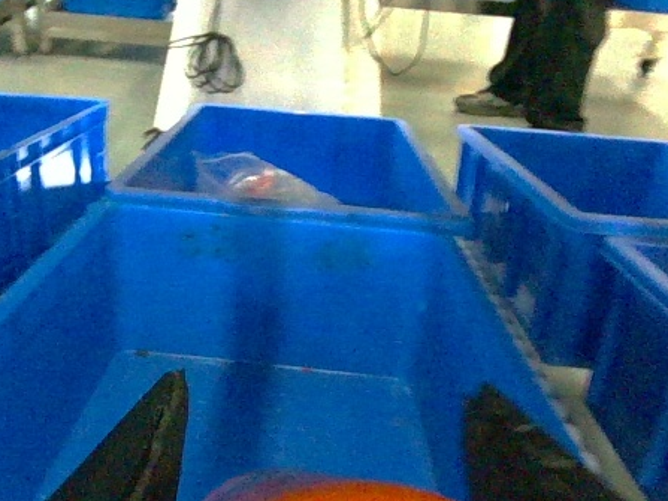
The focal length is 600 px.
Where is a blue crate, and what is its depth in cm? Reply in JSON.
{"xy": [365, 160], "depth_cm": 93.4}
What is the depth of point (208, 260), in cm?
55.1
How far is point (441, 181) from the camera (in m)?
0.66
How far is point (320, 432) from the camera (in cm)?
51.3
